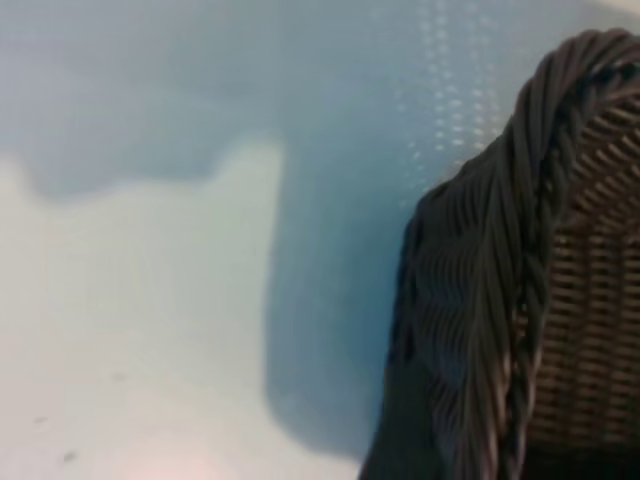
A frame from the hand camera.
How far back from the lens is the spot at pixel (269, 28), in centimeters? roughly 18.8cm
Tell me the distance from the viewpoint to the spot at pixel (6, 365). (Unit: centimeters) roughly 16.3cm
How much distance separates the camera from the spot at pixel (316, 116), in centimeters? roughly 19.8cm
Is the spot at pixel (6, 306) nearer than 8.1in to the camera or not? yes
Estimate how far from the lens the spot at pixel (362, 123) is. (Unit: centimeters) roughly 20.5cm
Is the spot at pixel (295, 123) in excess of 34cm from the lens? no
